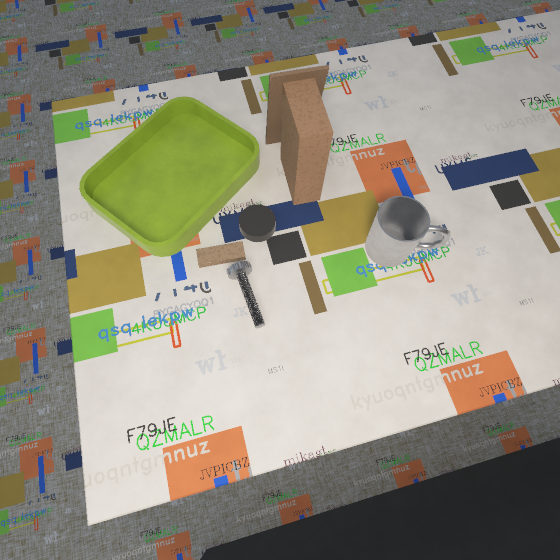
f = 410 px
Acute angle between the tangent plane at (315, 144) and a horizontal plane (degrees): 90
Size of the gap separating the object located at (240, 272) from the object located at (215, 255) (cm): 1.6
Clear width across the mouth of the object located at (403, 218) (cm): 7.0
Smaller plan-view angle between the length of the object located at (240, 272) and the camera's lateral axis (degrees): 69
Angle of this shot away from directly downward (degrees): 22
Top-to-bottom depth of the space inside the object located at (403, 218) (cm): 8.8
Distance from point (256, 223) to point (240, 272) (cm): 9.0
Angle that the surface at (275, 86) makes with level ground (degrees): 78
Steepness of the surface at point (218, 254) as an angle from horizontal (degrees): 0
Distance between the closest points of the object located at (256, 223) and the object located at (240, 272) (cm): 4.6
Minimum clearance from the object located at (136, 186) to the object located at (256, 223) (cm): 3.9
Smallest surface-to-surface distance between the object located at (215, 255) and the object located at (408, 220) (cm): 19.2
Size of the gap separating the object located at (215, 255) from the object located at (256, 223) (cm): 1.1
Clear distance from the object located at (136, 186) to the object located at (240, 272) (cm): 8.6
